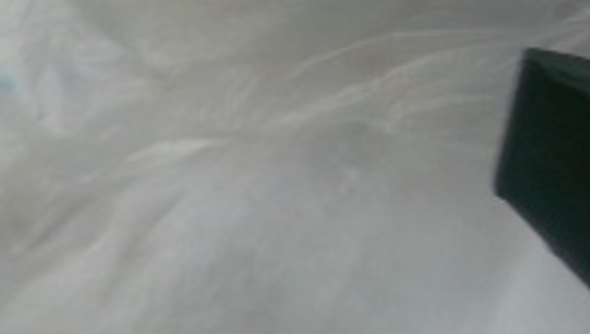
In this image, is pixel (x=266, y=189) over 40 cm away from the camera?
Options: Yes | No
No
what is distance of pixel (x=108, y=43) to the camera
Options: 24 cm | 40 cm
24 cm
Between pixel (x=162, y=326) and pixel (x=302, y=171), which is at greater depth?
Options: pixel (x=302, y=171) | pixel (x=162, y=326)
pixel (x=302, y=171)
